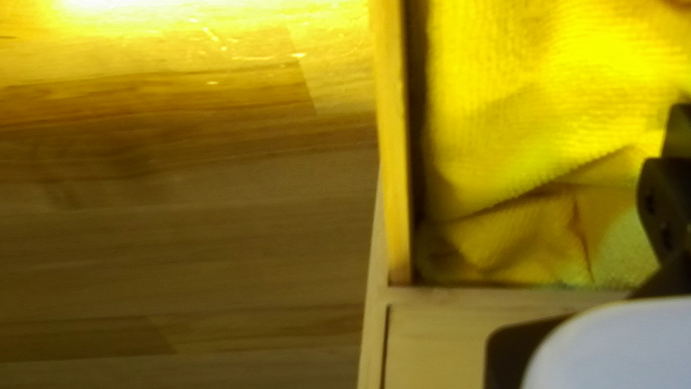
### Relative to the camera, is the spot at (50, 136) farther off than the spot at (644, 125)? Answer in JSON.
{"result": true}

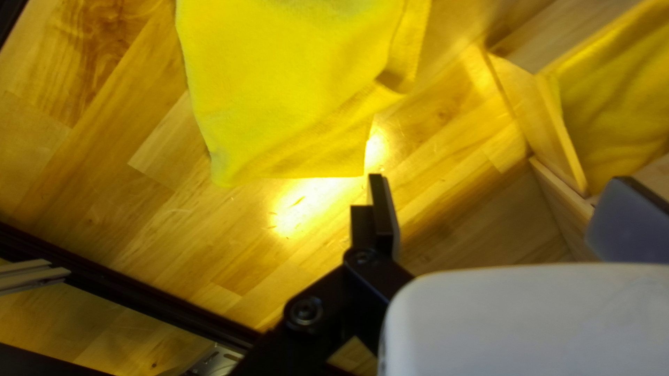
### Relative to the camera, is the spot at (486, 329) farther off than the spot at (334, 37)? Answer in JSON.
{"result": false}

